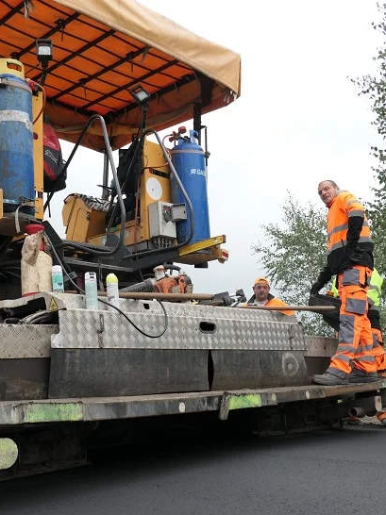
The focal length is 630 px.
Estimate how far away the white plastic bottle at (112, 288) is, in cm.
349.8
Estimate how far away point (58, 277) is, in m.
3.793
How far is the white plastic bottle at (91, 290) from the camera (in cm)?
333.8
